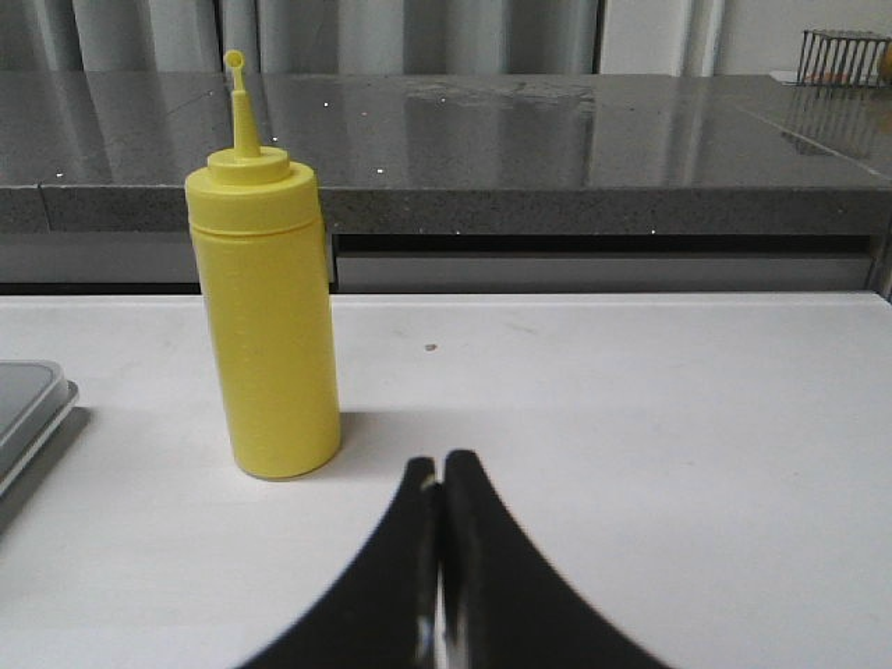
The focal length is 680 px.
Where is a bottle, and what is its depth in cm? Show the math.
Position in the image: (255, 216)
Edges: (200, 273), (323, 253)
Apparent span = √((323 − 200)² + (273 − 253)²) = 125 px
Physical span ≈ 5.9 cm
Depth = focal length × physical span ÷ apparent span = 680 × 5.9 ÷ 125 = 32.1 cm
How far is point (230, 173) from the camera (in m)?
0.311
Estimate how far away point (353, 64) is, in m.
1.143
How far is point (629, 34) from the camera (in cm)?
105.9
